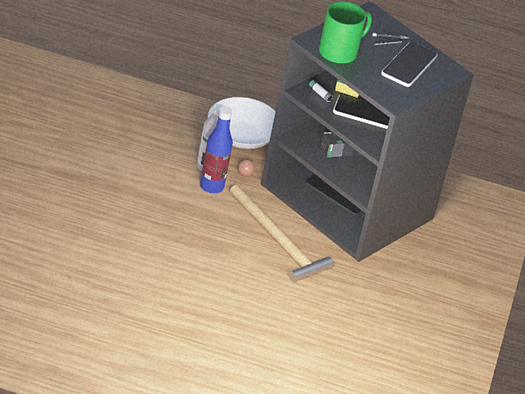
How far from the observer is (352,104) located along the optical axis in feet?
15.813

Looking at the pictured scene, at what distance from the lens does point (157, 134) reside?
511.4cm

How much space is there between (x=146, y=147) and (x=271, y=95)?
143.5 cm

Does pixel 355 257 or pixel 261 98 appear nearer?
pixel 355 257

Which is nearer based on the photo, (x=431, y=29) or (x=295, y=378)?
(x=295, y=378)

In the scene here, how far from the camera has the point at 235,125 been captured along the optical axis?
203.99 inches

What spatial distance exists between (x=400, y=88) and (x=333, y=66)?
0.159 meters

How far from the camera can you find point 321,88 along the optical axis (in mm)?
4832

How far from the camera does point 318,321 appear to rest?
4.706 meters

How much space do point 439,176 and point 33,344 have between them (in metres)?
1.062

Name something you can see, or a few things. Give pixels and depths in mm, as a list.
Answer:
- ball (246, 167): 5018 mm
- hammer (282, 240): 4859 mm

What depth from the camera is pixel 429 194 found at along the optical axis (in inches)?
194.57

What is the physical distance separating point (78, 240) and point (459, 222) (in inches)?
36.72

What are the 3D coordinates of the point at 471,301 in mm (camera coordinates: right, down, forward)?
(482, 241, 4834)

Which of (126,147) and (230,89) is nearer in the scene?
(126,147)

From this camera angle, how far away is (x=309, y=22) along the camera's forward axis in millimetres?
6778

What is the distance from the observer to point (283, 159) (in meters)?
5.016

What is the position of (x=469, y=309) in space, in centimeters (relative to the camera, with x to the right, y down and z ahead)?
(47.6, 25.9, 481.2)
